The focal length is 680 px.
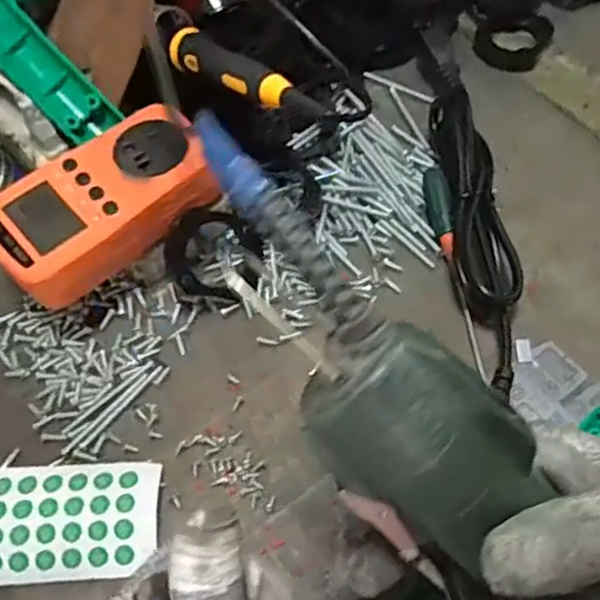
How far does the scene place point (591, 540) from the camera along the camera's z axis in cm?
18.6

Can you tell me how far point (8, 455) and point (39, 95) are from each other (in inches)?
8.44

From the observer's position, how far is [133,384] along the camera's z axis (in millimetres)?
397

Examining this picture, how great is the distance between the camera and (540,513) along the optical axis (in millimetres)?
191

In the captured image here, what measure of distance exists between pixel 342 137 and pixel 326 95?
2.8 cm

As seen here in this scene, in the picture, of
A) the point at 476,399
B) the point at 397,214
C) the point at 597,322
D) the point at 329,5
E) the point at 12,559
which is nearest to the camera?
the point at 476,399

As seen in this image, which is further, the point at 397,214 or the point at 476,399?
the point at 397,214

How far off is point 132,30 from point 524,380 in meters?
0.32

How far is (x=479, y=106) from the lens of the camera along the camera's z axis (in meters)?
0.48

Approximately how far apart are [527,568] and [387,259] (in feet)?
0.87

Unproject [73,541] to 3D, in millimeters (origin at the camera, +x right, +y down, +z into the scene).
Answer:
(-113, 122, 347)

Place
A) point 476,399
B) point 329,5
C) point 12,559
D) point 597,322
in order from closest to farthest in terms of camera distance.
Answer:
point 476,399 → point 12,559 → point 597,322 → point 329,5

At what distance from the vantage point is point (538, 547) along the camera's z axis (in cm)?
18.3

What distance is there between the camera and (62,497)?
357mm

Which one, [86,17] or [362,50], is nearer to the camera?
[86,17]

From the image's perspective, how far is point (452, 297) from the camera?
410 mm

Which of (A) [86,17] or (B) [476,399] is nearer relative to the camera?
(B) [476,399]

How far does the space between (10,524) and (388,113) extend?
35.0cm

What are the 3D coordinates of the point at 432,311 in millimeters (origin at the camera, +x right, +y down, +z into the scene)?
(81, 7, 407)

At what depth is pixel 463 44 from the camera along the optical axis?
0.52 meters

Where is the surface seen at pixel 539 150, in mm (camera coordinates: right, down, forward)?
(162, -100, 458)

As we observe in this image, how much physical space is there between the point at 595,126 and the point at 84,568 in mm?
423

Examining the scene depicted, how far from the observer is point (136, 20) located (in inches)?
17.67
